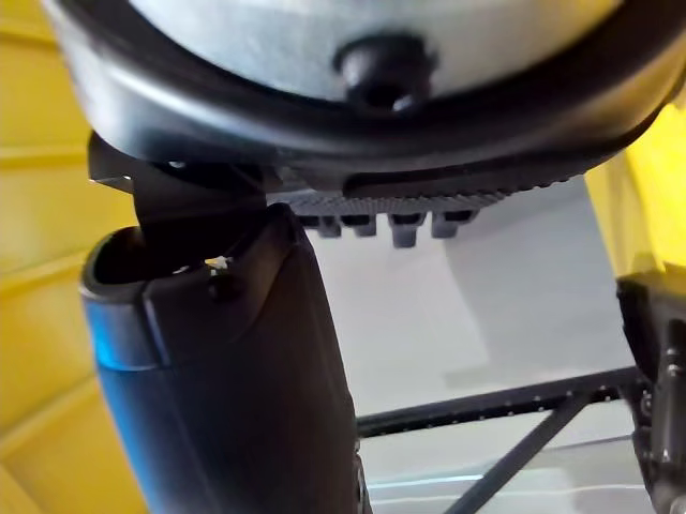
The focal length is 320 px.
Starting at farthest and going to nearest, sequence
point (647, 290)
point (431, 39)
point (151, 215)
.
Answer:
point (647, 290) → point (151, 215) → point (431, 39)

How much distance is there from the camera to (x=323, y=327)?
7.5 centimetres

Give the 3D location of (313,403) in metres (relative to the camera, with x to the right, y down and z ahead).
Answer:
(-0.008, 0.031, 0.070)

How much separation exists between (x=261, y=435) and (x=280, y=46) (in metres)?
0.066

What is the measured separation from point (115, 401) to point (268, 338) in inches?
1.19

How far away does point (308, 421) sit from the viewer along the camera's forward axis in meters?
0.069

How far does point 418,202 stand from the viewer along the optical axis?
0.082 m

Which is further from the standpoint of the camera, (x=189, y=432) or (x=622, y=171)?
(x=622, y=171)

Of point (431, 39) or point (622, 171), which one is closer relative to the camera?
point (431, 39)

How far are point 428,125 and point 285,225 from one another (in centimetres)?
3.4

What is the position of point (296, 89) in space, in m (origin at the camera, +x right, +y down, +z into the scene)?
(-0.009, -0.029, 0.054)

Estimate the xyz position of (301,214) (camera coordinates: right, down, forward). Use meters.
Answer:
(-0.015, -0.014, 0.097)

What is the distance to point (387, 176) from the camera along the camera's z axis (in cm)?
6.9

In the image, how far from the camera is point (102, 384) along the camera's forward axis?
61 mm

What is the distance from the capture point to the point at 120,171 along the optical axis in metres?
0.074

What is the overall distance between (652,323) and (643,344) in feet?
0.059

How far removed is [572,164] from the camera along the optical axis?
6.5cm

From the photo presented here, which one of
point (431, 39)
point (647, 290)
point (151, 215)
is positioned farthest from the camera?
point (647, 290)

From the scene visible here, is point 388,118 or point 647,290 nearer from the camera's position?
point 388,118

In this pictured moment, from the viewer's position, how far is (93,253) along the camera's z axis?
6.4 centimetres

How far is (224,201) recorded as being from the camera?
68 millimetres

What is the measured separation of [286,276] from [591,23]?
0.065 m

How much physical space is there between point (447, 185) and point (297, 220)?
35 millimetres
